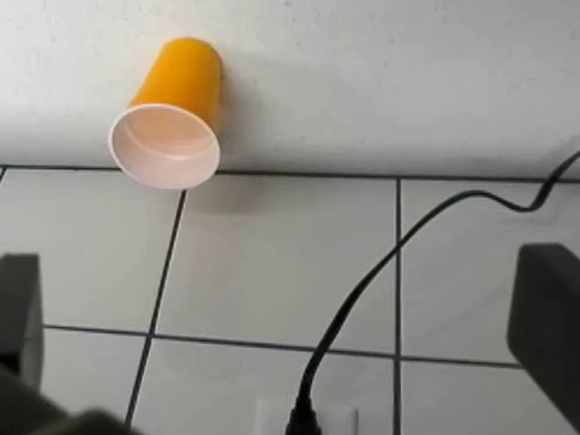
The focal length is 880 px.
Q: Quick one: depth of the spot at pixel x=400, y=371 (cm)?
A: 68 centimeters, roughly.
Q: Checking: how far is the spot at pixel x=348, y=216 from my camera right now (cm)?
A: Close to 81 centimeters.
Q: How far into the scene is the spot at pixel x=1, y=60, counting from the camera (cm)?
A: Maybe 79 centimeters.
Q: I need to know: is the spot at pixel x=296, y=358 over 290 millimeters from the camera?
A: yes
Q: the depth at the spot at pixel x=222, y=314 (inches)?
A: Roughly 29 inches.
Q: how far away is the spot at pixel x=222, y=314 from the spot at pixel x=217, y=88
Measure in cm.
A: It's about 19 centimeters.
